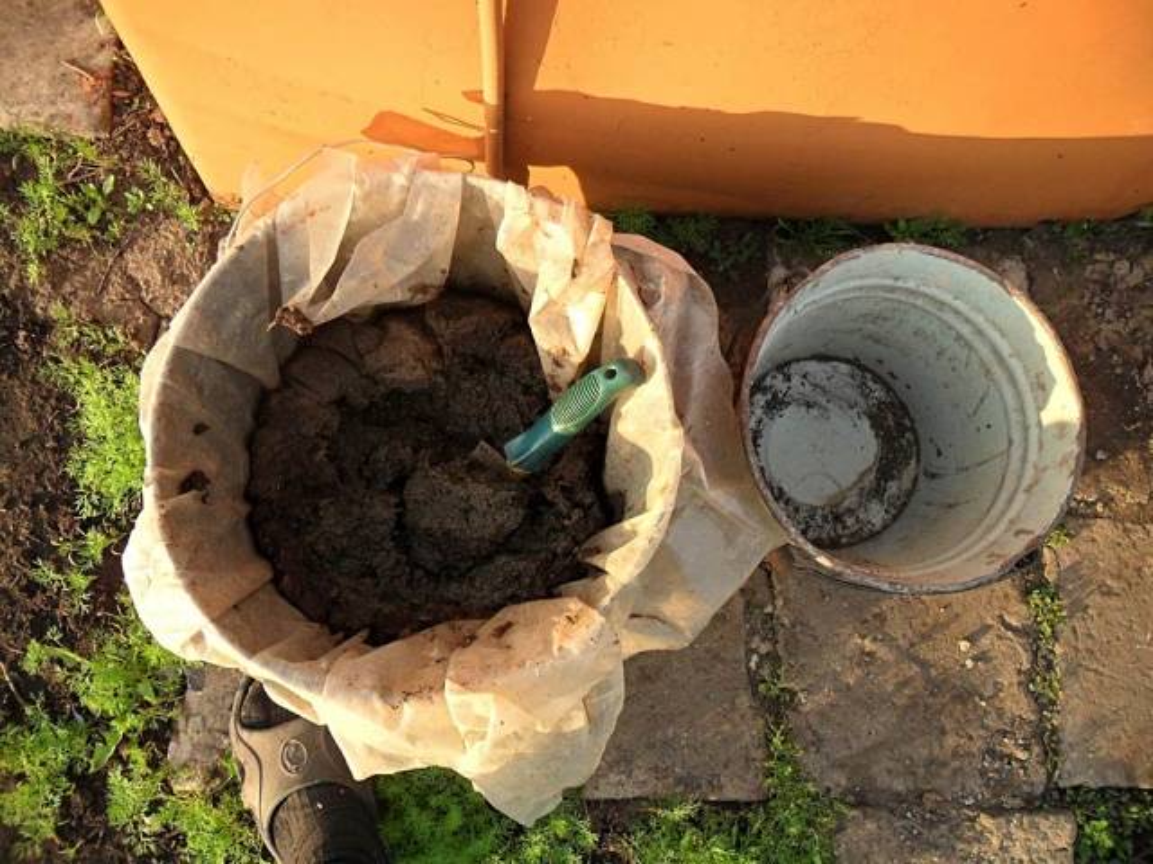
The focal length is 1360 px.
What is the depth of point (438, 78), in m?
1.07
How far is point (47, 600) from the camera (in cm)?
132.1
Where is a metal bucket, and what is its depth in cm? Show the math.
Location: (946, 398)
Opposite edges: (802, 287), (1025, 549)
Span in the image = √((1025 − 802)² + (549 − 287)²) = 344 px
True span ≈ 30.8 cm
Depth = focal length × true span ÷ span in the image = 1360 × 30.8 ÷ 344 = 121.8 cm
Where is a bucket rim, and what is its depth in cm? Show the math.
Location: (874, 571)
Opposite edges: (896, 243), (903, 593)
Span in the image = √((903 − 896)² + (593 − 243)²) = 350 px
True span ≈ 27.3 cm
Depth = focal length × true span ÷ span in the image = 1360 × 27.3 ÷ 350 = 106.1 cm
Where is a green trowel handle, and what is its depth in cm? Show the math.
Location: (571, 414)
Opposite edges: (510, 465), (635, 360)
Span in the image = √((635 − 510)² + (465 − 360)²) = 163 px
True span ≈ 11.9 cm
Depth = focal length × true span ÷ span in the image = 1360 × 11.9 ÷ 163 = 99.3 cm
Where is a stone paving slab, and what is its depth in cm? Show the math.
Location: (910, 690)
Opposite edges: (777, 618), (1044, 765)
Span in the image = √((1044 − 777)² + (765 − 618)²) = 305 px
True span ≈ 29.6 cm
Depth = focal length × true span ÷ span in the image = 1360 × 29.6 ÷ 305 = 132.0 cm
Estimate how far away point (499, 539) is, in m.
1.07
